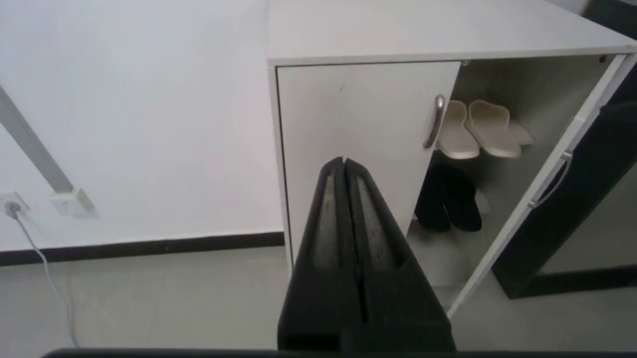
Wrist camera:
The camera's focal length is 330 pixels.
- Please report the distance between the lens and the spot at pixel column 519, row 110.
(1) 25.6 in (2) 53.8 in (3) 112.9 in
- 1
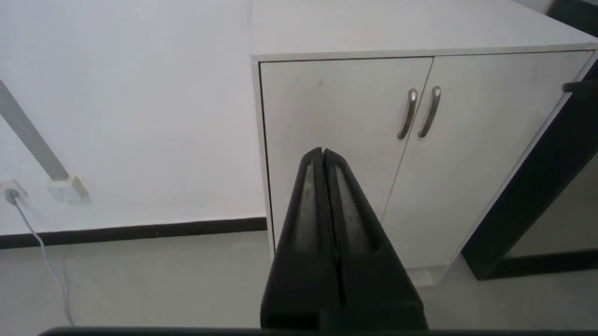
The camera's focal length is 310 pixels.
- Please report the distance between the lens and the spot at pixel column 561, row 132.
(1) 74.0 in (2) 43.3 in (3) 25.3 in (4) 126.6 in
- 3
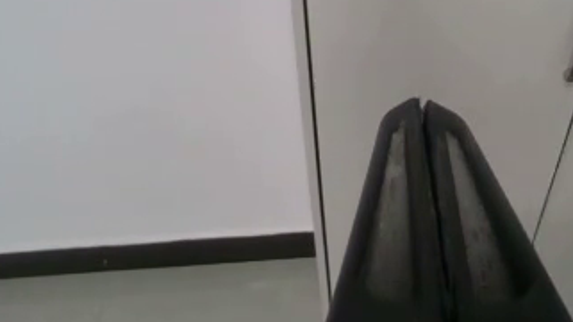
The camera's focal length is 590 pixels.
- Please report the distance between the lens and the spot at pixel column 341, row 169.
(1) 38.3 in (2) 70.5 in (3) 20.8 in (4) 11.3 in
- 3
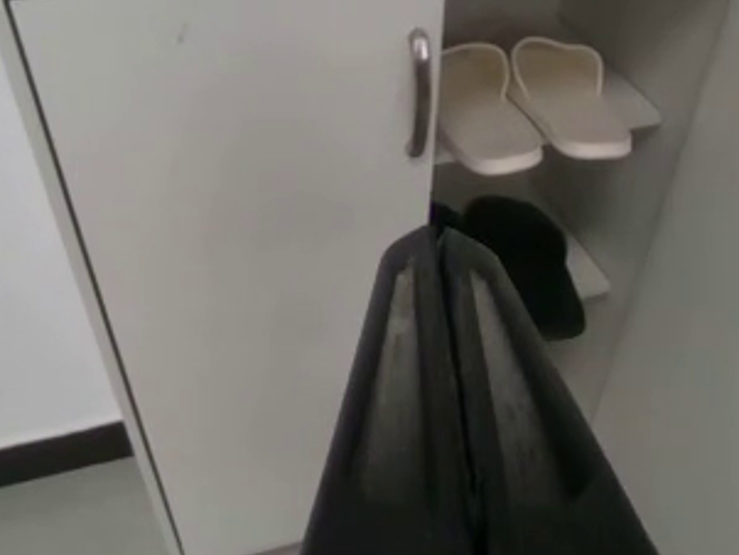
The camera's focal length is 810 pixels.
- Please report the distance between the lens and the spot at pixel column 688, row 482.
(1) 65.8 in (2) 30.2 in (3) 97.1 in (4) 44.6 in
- 2
